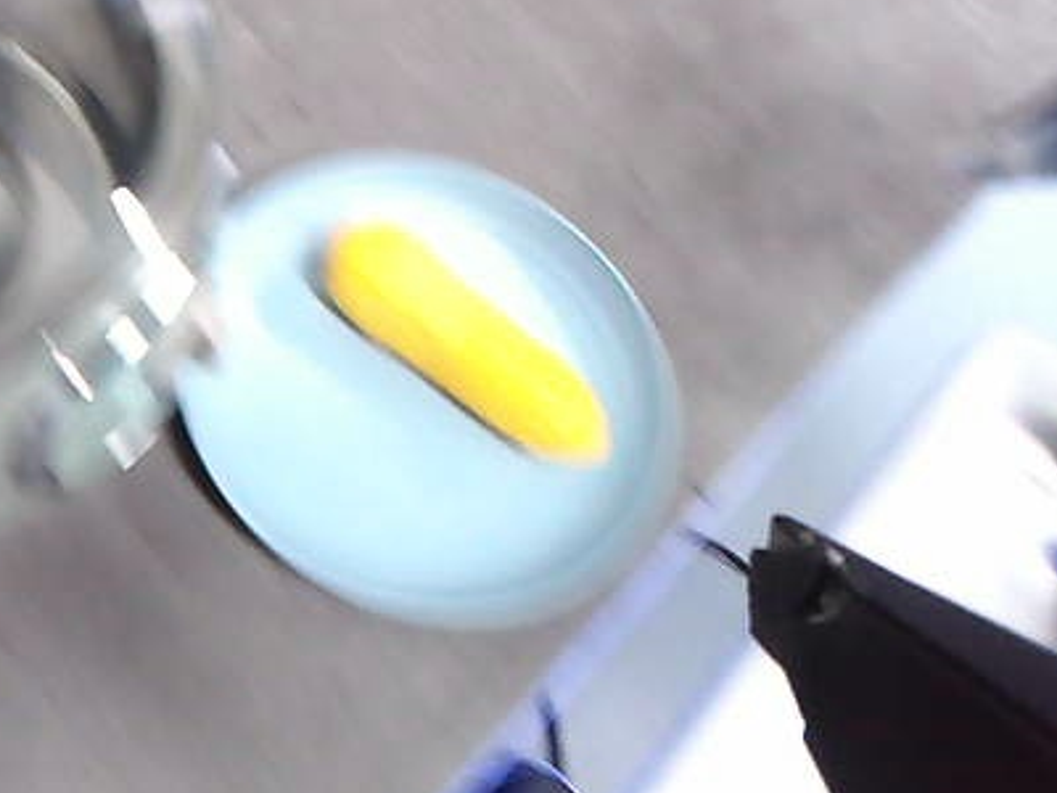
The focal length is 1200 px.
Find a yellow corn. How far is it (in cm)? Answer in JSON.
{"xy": [387, 278], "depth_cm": 46.0}
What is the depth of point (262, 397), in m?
0.45
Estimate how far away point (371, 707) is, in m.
0.41
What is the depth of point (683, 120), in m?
0.58
